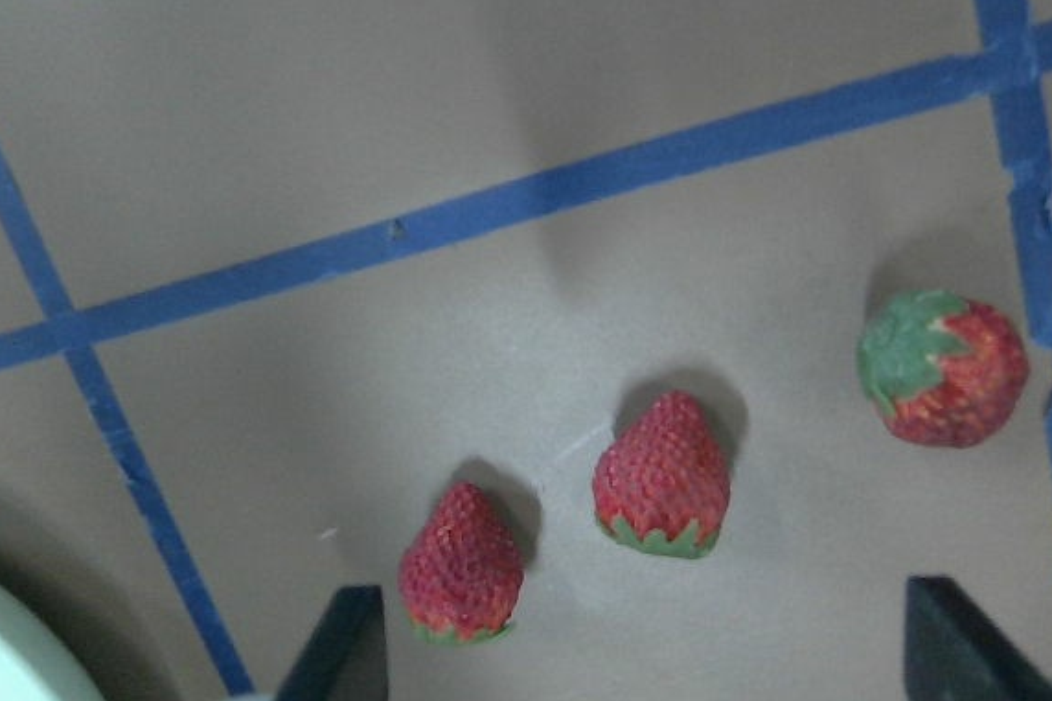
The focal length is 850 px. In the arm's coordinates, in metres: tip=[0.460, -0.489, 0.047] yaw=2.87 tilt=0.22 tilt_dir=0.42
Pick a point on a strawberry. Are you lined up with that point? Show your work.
Strawberry: pixel (942, 356)
Going straight down, the gripper lands at: (651, 535)
Offset right in the image ≈ 0.056 m
Offset up in the image ≈ 0.042 m
Image right, in the arm's axes = (cos(yaw), sin(yaw)) = (cos(2.87), sin(2.87)) = (-0.963, 0.268)
Image up, in the arm's axes = (-sin(yaw), cos(yaw)) = (-0.268, -0.963)
Move = offset right · image right + offset up · image up = 0.056 · (-0.963, 0.268) + 0.042 · (-0.268, -0.963) = (-0.065, -0.025) m
Target = tip + move = (0.460, -0.489) + (-0.065, -0.025) = (0.395, -0.514) m
Distance to move = √((-0.065)² + (-0.025)²) = 0.070 m
Lined up (within 0.02 m)? 0.070 ≥ 0.02, so no
